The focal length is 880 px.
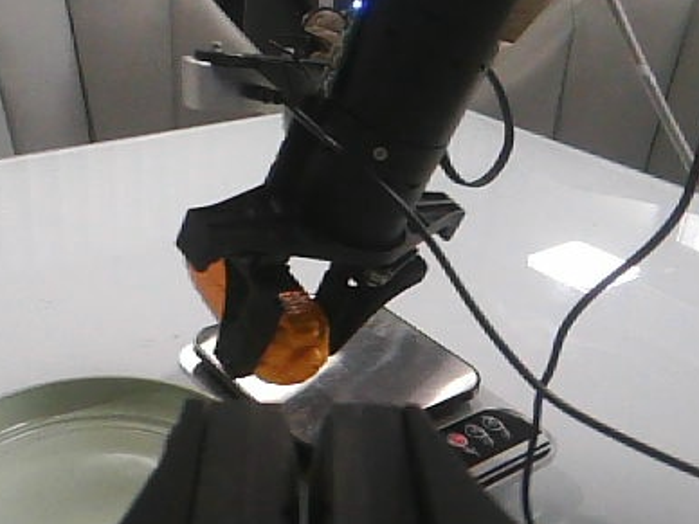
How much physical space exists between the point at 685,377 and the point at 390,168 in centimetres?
36.5

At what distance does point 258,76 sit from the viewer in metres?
0.390

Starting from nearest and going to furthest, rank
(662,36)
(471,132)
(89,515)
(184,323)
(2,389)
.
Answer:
(89,515) < (2,389) < (184,323) < (471,132) < (662,36)

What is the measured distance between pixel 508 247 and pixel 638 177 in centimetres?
26.3

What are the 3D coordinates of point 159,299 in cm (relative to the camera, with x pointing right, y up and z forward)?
(-14.4, -2.9, 66.2)

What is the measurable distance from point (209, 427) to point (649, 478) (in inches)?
18.88

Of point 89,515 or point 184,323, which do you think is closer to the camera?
point 89,515

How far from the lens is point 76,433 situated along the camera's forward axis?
0.500 meters

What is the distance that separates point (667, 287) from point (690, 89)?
497 millimetres

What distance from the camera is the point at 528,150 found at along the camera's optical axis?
1039 mm

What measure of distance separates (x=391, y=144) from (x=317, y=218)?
0.147 ft

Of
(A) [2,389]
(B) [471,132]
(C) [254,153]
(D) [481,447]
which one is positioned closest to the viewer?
(D) [481,447]

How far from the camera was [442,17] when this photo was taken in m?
0.330

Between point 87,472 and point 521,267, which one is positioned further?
point 521,267

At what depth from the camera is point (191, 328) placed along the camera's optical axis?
0.629 metres

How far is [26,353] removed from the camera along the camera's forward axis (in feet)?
1.918

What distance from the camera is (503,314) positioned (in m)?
0.687

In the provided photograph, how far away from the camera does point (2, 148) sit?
3.724 ft

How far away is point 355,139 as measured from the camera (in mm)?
357

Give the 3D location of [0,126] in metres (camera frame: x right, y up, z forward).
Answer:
(-0.454, 0.176, 1.134)

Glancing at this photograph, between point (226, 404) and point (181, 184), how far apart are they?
30.80 inches

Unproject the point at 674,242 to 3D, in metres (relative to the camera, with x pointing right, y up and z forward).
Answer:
(0.300, 0.018, 0.837)

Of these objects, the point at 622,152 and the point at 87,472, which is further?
the point at 622,152
